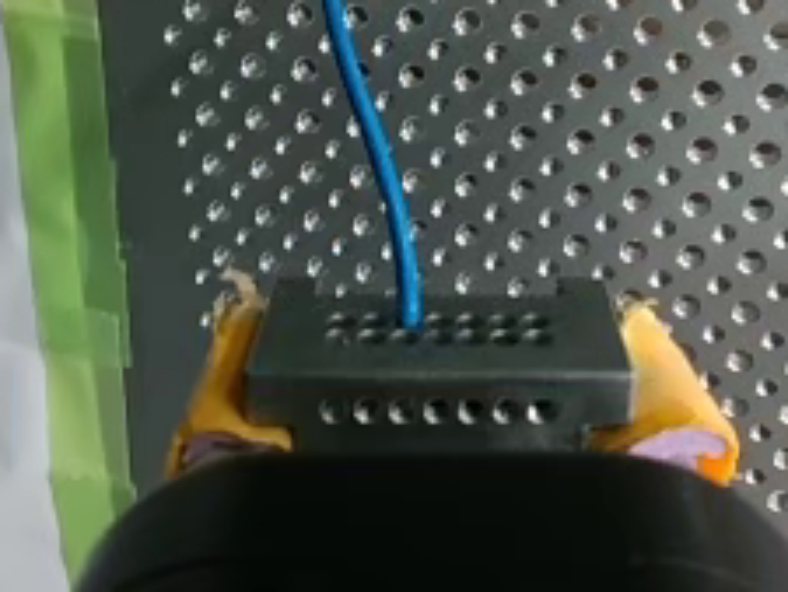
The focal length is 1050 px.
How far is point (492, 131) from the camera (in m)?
0.369
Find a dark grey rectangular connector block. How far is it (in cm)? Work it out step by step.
Location: (513, 373)
Edges: (250, 366), (628, 366)
Apparent size = 628 − 250 = 378 px
True size ≈ 3.9 cm
Distance = focal length × true size ÷ apparent size = 1050 × 3.9 ÷ 378 = 10.8 cm
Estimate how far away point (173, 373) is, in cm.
45.1
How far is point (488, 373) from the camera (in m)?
0.106
